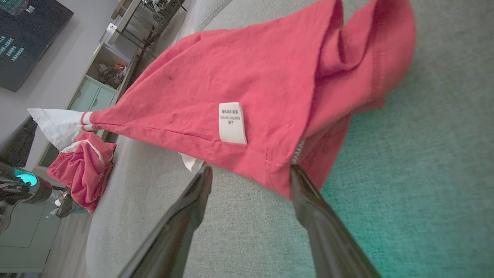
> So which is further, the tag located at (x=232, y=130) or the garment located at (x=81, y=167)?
The garment.
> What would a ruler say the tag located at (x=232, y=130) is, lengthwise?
close to 3.2 cm
